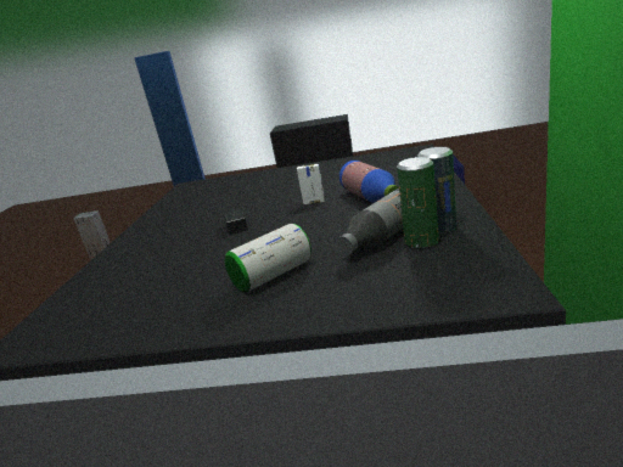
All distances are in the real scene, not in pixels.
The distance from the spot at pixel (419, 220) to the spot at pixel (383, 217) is 6.0 centimetres.
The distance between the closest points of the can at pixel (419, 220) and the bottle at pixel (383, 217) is 1.3 centimetres.
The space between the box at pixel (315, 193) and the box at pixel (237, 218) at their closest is 13.5 centimetres.
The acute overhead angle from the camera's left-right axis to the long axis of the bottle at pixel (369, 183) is 69 degrees.
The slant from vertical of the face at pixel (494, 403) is 0 degrees.
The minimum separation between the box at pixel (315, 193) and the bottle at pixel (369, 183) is 4.4 centimetres.
